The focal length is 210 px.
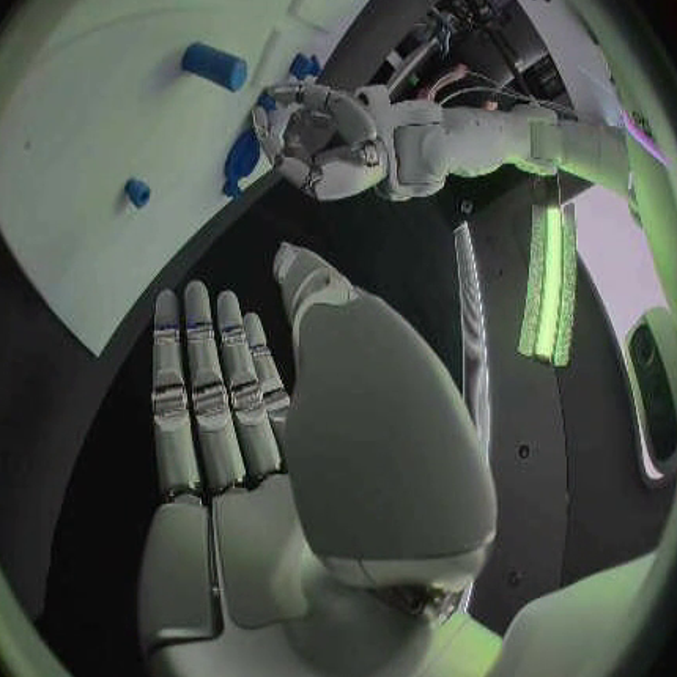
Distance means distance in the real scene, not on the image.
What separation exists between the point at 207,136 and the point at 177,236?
10.5 centimetres

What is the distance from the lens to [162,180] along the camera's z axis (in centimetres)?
11.6

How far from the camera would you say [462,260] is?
249.8 centimetres

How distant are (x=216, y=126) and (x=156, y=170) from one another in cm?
7.0

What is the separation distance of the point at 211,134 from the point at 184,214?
0.081 m

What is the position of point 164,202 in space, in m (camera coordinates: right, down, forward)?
(-0.155, -0.102, 0.136)

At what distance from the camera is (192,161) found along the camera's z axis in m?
0.140

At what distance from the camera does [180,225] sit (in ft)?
0.609

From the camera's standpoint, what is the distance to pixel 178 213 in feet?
0.555

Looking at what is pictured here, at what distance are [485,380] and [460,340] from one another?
1.620 ft

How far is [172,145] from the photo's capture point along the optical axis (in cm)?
10.3

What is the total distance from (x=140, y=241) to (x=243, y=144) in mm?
144

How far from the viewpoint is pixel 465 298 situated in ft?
7.388

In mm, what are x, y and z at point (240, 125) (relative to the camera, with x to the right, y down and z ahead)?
(-102, -188, 170)

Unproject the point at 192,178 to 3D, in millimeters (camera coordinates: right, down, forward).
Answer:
(-142, -130, 157)

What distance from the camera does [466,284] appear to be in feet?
7.597

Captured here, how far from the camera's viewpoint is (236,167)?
210 millimetres

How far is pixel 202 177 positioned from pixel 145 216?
0.254 ft
